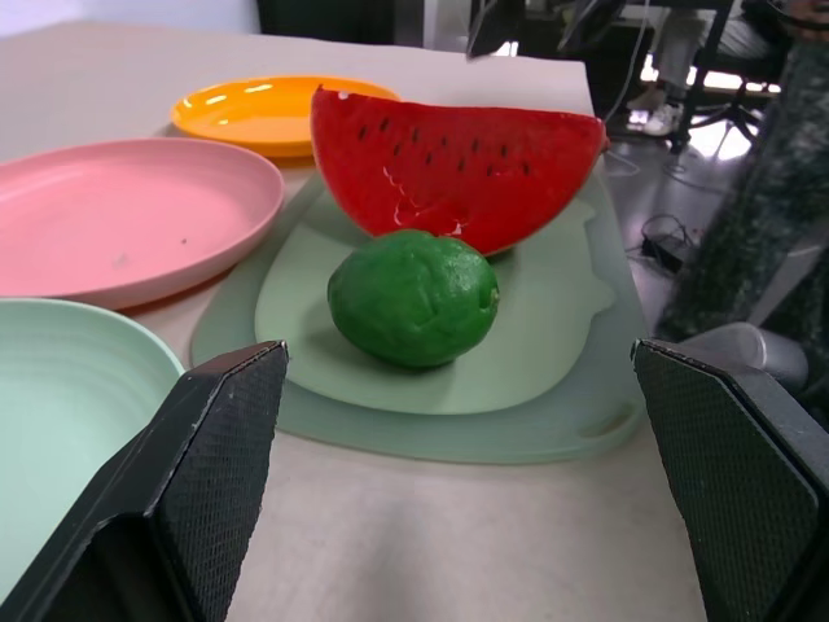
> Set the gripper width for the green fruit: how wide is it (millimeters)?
Approximately 67 millimetres.
